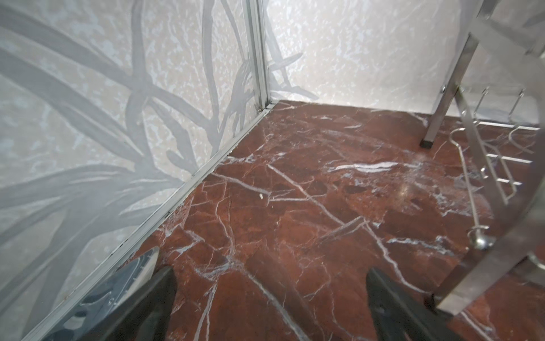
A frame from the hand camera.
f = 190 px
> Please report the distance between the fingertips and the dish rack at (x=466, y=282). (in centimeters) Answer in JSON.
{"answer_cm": 12.3}
